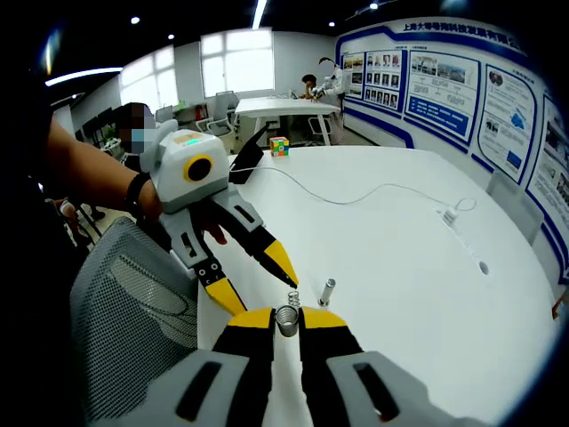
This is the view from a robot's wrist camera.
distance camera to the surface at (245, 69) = 3.085 m
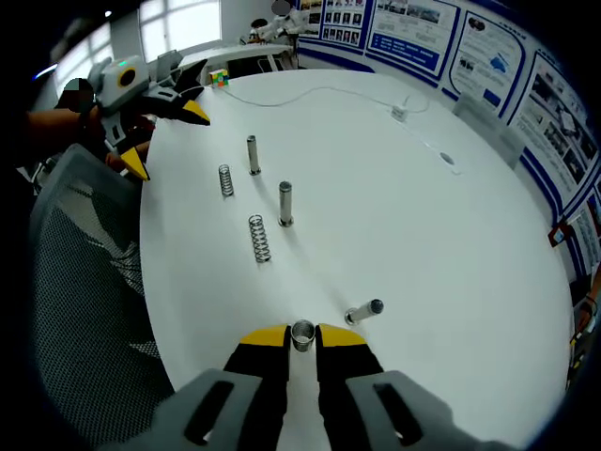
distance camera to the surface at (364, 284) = 0.192 m
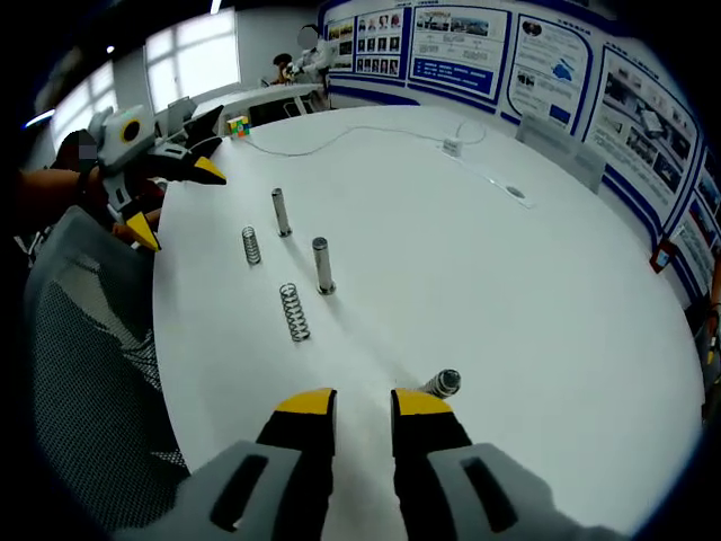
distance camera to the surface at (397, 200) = 0.315 m
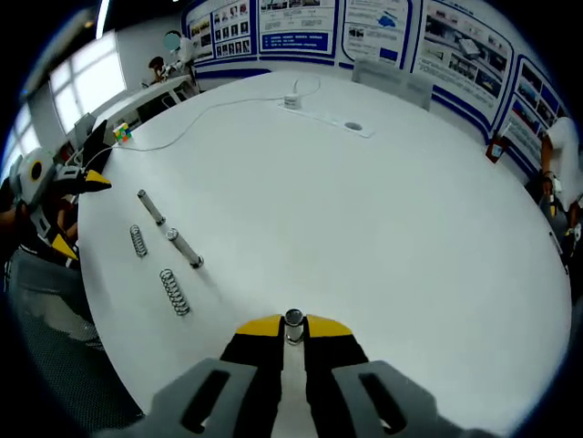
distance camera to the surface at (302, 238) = 0.208 m
